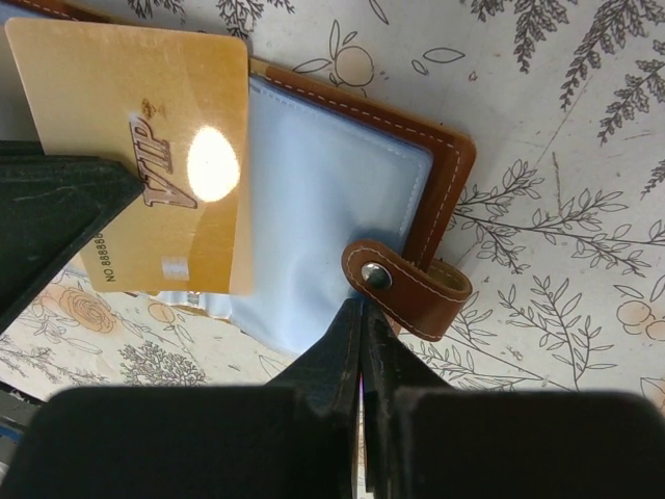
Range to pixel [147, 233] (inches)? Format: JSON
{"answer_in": 5.7}
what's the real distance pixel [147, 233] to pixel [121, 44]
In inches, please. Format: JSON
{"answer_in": 2.2}
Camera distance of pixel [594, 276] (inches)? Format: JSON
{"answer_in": 4.8}
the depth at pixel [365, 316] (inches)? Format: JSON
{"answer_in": 4.9}
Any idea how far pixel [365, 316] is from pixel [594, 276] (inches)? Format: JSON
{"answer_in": 2.6}
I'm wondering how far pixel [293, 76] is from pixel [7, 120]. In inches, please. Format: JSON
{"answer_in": 3.6}
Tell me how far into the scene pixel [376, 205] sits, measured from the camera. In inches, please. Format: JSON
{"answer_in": 4.8}
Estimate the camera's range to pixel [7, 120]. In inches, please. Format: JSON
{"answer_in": 5.6}
